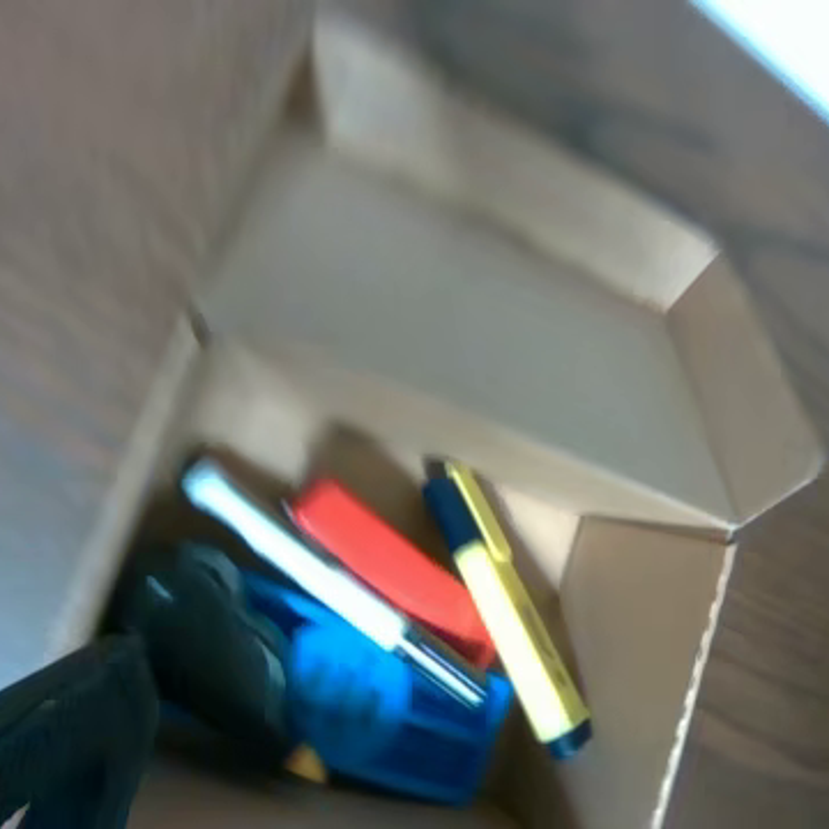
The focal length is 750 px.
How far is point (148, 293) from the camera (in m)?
0.279
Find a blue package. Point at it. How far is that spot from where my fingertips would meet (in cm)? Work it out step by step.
Where the fingertips would meet: pixel (484, 680), depth ≈ 9.5 cm
Blue package: pixel (390, 733), depth ≈ 28.2 cm
Ahead = object depth − fingertip depth = 28.2 − 9.5 = 18.7 cm
Right of the fingertips ≈ -3.7 cm
Down from the fingertips ≈ 8.7 cm
Straight-line distance = √(ahead² + right² + down²) = √(18.7² + (-3.7)² + 8.7²) = 21.0 cm
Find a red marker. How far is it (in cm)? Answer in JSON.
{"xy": [335, 519], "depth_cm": 26.5}
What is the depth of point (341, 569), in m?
0.269
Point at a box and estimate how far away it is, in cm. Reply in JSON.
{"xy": [464, 307], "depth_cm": 27.1}
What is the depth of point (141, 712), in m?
0.094
